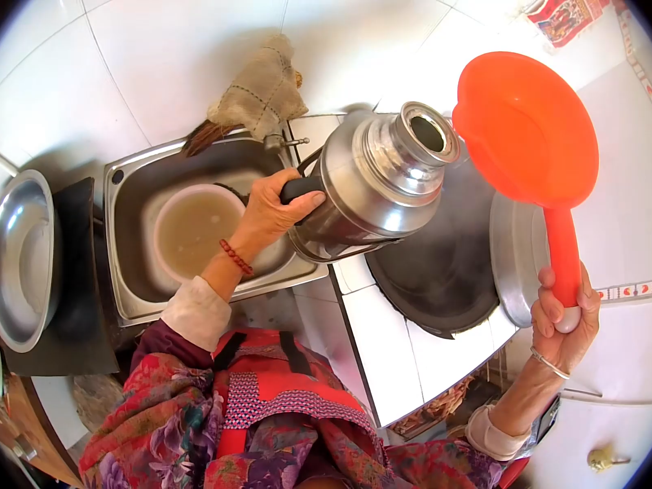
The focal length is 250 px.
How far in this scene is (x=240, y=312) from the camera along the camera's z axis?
111.9 cm

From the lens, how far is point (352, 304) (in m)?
0.530

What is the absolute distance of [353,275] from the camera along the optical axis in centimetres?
54.2

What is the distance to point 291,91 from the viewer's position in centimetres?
28.4

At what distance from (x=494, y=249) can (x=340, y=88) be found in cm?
63.9

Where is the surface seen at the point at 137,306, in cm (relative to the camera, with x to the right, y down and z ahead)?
(-39.9, 13.2, 40.8)

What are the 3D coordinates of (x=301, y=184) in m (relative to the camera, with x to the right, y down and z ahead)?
(-0.026, -0.064, 0.263)

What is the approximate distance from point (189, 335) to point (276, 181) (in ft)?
0.669

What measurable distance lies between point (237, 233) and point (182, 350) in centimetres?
15.3

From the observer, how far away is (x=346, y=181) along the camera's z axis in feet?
0.769

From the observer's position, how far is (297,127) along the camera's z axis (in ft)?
1.906

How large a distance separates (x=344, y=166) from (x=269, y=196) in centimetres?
8.6

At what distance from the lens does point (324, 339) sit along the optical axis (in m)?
0.818

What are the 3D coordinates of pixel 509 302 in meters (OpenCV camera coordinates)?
(0.598, 0.190, 0.638)

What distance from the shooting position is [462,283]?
1.844ft

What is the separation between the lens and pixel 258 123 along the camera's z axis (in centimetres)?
26.5
